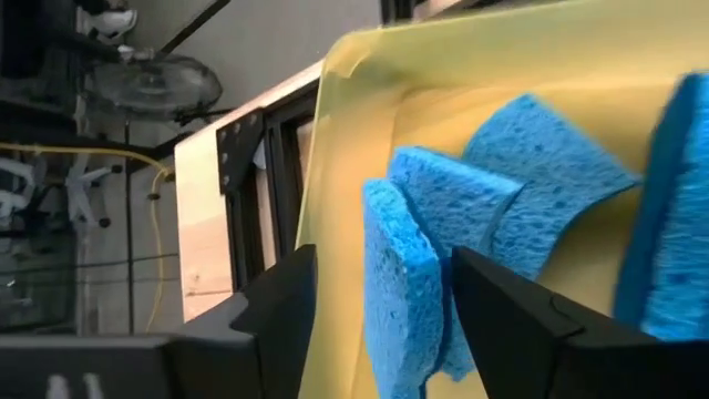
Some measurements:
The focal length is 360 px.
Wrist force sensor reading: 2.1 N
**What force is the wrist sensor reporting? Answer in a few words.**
2.1 N

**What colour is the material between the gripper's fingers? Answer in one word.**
Blue

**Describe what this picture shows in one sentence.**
A black two-fingered gripper reaches into a yellow bin that has several pieces of blue cloth or sponge-like material in it, with a workspace floor, a fan and cables in the background.

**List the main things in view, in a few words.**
Gripper fingers, blue pieces of material, yellow bin, wooden surface, black frame, fan, yellow cable

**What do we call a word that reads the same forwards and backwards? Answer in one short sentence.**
It is called a palindrome.

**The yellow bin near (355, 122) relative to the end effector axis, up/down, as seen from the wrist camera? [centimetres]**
Up by 2.5 centimeters.

